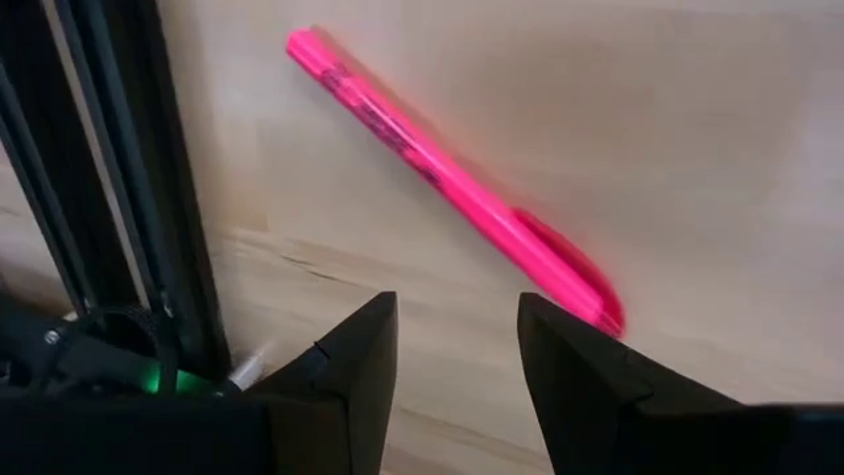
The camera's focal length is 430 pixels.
Depth-wise, along the approach, the black frame rail lies in front of the fingers by 6 cm.
Measured left/right from the fingertips, the black frame rail sits 12 cm to the left.
In the gripper's camera frame, the direction toward the black frame rail is up.
